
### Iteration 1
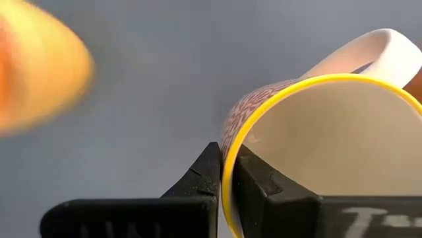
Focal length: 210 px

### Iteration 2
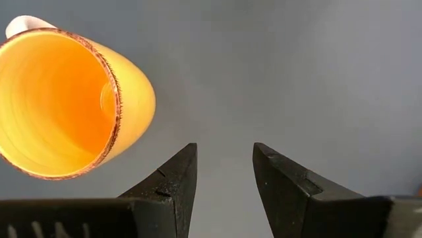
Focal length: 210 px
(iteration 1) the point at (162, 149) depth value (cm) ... 22.6

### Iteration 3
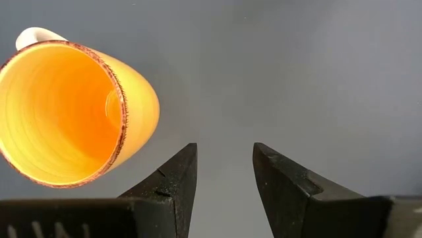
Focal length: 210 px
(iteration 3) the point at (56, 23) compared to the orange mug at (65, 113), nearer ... orange mug at (65, 113)
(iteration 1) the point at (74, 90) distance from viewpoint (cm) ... 15.7
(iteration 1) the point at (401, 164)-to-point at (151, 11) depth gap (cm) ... 9.5
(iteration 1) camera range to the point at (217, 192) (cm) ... 6.2
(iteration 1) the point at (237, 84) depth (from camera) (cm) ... 21.3
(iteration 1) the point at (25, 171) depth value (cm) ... 23.0
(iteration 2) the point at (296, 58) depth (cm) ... 20.8
